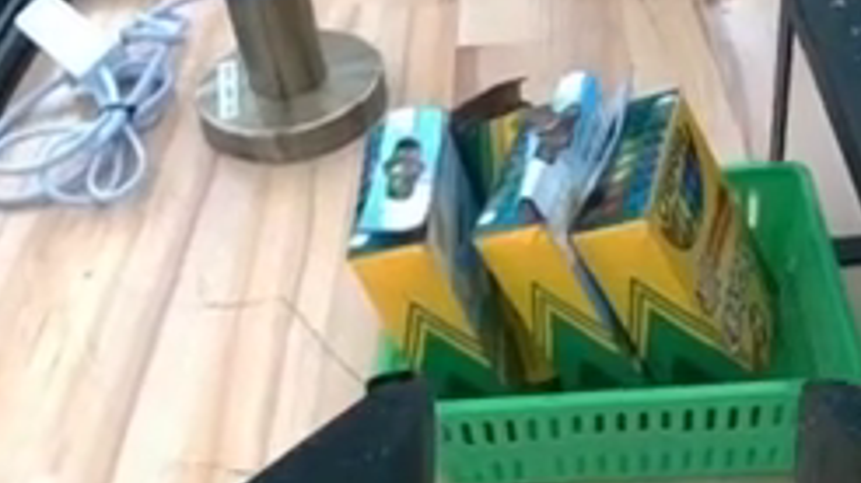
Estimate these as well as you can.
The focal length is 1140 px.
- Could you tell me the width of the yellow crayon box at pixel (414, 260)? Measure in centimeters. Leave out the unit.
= 3.9
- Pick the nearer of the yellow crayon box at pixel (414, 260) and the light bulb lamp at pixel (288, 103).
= yellow crayon box
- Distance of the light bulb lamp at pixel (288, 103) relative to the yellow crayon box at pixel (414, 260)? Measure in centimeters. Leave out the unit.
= 24.6
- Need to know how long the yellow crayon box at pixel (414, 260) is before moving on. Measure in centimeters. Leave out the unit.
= 9.6
